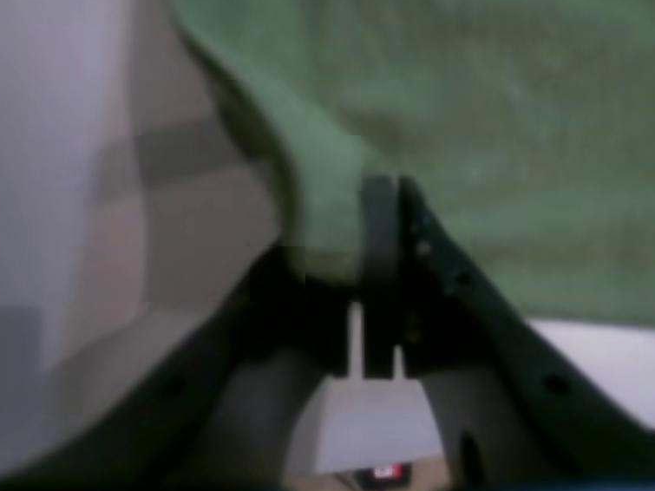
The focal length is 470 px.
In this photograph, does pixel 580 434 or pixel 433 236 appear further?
pixel 433 236

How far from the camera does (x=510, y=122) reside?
0.14 metres

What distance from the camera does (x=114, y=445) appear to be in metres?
0.06

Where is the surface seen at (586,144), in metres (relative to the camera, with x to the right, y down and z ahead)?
(0.083, -0.032, 0.142)

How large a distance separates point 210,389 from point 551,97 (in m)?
0.13

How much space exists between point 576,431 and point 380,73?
10.4 centimetres

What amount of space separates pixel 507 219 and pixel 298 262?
7.7cm

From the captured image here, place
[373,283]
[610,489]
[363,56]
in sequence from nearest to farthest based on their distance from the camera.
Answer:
[610,489] → [373,283] → [363,56]

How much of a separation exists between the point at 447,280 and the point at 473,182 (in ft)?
0.21

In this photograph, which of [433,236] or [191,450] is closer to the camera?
[191,450]

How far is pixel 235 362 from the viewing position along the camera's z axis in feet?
0.22

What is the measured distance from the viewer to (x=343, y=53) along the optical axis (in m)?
0.13

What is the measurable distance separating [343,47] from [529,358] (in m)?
0.10

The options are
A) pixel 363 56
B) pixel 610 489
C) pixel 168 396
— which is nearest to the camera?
pixel 610 489

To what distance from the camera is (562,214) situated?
0.14 m

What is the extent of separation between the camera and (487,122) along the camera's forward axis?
0.446ft

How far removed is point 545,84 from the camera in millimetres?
138

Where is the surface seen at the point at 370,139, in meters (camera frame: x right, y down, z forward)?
(0.012, -0.030, 0.130)

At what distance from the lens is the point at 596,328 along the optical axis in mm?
147

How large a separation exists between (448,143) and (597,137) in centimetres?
5.2

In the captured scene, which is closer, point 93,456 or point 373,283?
point 93,456

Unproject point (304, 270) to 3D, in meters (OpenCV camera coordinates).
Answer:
(-0.004, 0.005, 0.089)

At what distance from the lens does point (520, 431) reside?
59 millimetres
